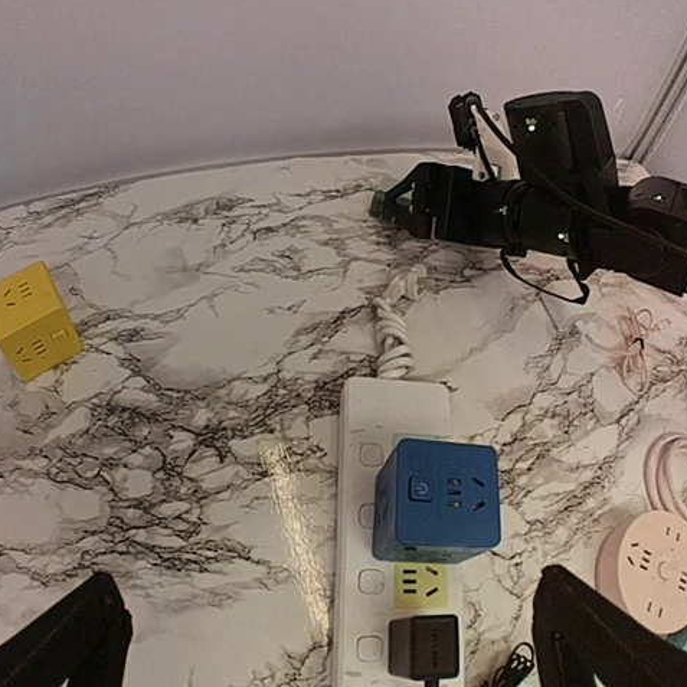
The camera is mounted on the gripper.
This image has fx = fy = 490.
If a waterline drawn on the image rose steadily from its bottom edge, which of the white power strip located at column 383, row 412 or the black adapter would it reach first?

The black adapter.

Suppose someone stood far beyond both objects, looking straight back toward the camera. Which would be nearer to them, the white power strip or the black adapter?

The white power strip.

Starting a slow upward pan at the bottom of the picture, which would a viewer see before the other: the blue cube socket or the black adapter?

The black adapter.

